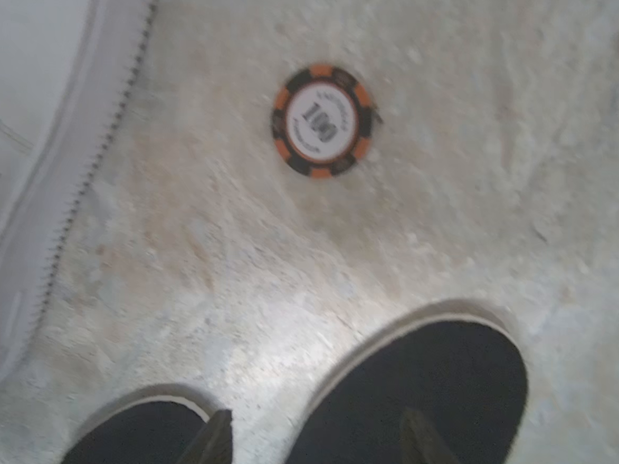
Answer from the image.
### Camera distance of the surface at 110,282?
Maybe 17.3 centimeters.

### Guess how far the surface at 603,176 is from the lens.
Depth: 12.6 centimeters.

### What depth would a depth sensor at the camera report for the surface at 513,200?
Roughly 13.3 centimeters.

### how far the orange poker chip located at 322,119 from the surface at 513,200
Straight line: 7.9 centimeters.

### distance from camera to the orange poker chip located at 322,119?
14.0 centimeters, roughly.

### please estimate depth for the surface at 177,445
The camera is 17.6 centimeters from the surface at 177,445.

### Tell me the distance from the camera to the surface at 97,242.
Around 17.0 centimeters.

